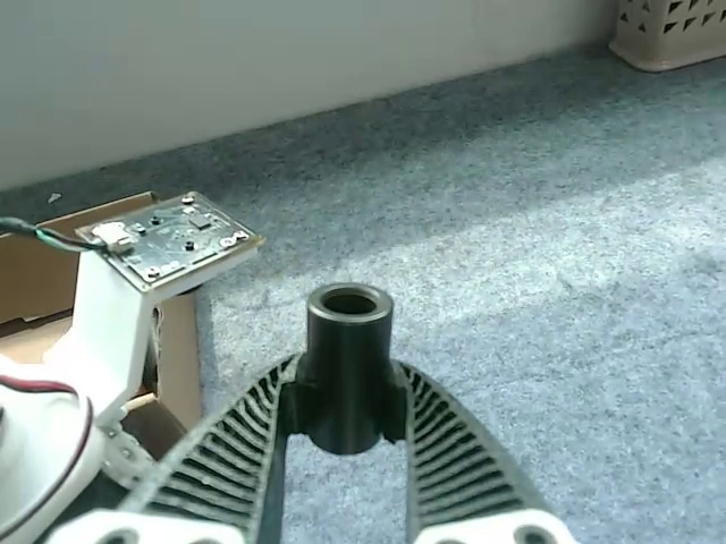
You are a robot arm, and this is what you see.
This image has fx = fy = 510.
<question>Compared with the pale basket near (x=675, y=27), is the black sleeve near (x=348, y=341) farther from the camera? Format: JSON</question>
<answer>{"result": false}</answer>
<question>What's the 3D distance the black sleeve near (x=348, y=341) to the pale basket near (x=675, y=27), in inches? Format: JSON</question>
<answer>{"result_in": 16.9}</answer>
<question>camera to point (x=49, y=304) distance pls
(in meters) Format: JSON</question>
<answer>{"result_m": 0.311}</answer>
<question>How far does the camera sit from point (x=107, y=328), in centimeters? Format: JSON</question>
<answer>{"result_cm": 15.3}</answer>
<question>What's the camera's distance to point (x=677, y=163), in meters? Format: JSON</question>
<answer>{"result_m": 0.337}</answer>
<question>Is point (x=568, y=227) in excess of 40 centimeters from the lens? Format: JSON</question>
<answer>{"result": false}</answer>
